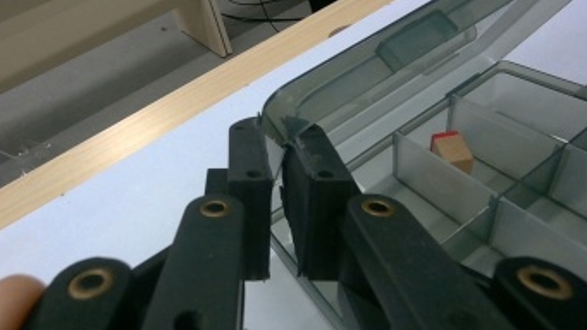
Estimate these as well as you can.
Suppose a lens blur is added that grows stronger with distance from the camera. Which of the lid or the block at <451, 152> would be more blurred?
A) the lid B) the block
B)
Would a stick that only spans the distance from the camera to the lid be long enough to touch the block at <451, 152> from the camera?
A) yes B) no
B)
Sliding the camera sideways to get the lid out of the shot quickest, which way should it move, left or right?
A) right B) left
B)
